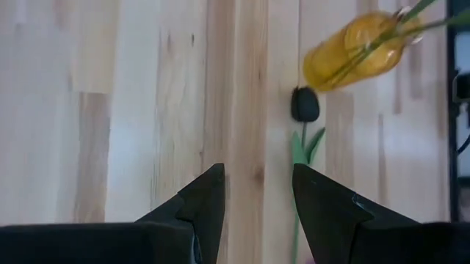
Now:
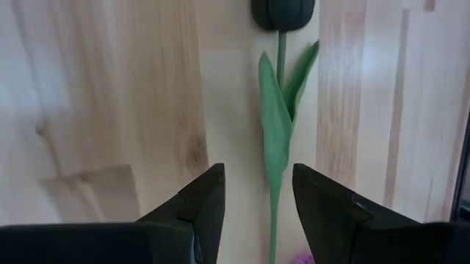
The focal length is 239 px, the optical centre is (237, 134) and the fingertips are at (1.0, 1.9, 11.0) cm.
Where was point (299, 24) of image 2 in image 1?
[313, 119]
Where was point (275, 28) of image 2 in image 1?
[301, 120]
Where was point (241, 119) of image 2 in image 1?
[284, 162]
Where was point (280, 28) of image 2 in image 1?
[304, 120]
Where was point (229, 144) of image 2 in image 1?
[275, 175]
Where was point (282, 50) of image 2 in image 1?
[304, 130]
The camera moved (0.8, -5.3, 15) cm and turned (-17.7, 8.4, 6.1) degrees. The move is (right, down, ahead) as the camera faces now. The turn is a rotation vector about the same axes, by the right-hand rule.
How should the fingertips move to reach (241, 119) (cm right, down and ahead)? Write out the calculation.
Same point in image 1: (284, 162)
Lens distortion: small
Without the rotation = (284, 162) rotated by (17.7, -8.4, -6.1) degrees = (247, 84)
Shift in y = 84 - 119 = -35 px
Pixels from centre = 84 - 134 = -50 px
Depth = (focal length · move down - pixels from centre · move ahead) / shift = (239 · (-5.3) - (-50) · 15) / (-35) = (-1266.7 - (-750)) / (-35) = -516.7 / (-35) = 14.8 cm
Right of the camera = (x - centre x) · depth / focal length = (241 - 237) · 14.8 / 239 = 0.2 cm
Down from the camera = (y - centre y) · depth / focal length = (119 - 134) · 14.8 / 239 = -0.9 cm
From the fingertips = (right, down, depth) - fingertips = (0.2, -0.9, 14.8) - (1.0, 1.9, 11.0) = (-0.8, -2.8, 3.8) cm
Is that point where the fingertips would close? no
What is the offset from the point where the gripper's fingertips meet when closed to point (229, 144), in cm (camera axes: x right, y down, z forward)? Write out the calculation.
Same point in image 1: (275, 175)
Lens distortion: small
Without the rotation = (275, 175) rotated by (17.7, -8.4, -6.1) degrees = (240, 98)
Shift in y = 98 - 144 = -46 px
Pixels from centre = 98 - 134 = -36 px
Depth = (focal length · move down - pixels from centre · move ahead) / shift = (239 · (-5.3) - (-36) · 15) / (-46) = (-1266.7 - (-540)) / (-46) = -726.7 / (-46) = 15.8 cm
Right of the camera = (x - centre x) · depth / focal length = (229 - 237) · 15.8 / 239 = -0.5 cm
Down from the camera = (y - centre y) · depth / focal length = (144 - 134) · 15.8 / 239 = 0.7 cm
From the fingertips = (right, down, depth) - fingertips = (-0.5, 0.7, 15.8) - (1.0, 1.9, 11.0) = (-1.5, -1.2, 4.8) cm
Is that point where the fingertips would close? no
